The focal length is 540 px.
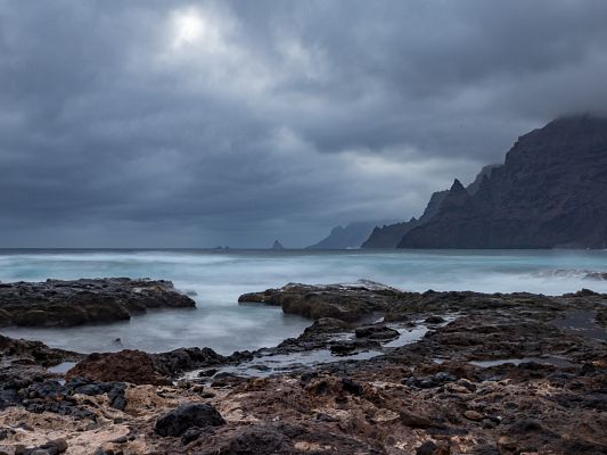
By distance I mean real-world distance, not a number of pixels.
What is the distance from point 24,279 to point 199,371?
125 ft

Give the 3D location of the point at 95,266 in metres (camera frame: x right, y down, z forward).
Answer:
(-22.11, 4.19, 56.67)

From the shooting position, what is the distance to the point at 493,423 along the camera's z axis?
5679 mm

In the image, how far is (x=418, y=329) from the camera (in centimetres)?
1457

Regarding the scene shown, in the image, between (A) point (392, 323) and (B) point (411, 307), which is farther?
(B) point (411, 307)

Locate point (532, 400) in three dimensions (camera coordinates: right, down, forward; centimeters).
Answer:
(267, 203, 639)

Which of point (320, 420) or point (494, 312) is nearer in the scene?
point (320, 420)

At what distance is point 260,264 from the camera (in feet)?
200

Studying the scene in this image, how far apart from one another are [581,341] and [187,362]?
27.1ft

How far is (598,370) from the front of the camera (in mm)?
8013

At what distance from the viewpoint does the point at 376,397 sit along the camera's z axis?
622 cm

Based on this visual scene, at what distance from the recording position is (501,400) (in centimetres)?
649

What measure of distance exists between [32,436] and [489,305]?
15.8m

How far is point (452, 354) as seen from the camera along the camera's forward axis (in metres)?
10.9

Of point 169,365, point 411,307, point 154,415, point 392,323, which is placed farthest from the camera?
point 411,307

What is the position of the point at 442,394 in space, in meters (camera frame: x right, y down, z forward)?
(1.75, 2.10, 6.86)

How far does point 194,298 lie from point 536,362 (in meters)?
21.2

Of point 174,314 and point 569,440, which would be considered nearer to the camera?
point 569,440

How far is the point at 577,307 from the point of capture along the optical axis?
17.5m

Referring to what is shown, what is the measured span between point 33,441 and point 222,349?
9.11 m

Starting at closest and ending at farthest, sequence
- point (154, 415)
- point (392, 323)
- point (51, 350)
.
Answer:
point (154, 415), point (51, 350), point (392, 323)

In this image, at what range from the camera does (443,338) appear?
1229 centimetres

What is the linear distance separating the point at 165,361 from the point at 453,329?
7274 mm
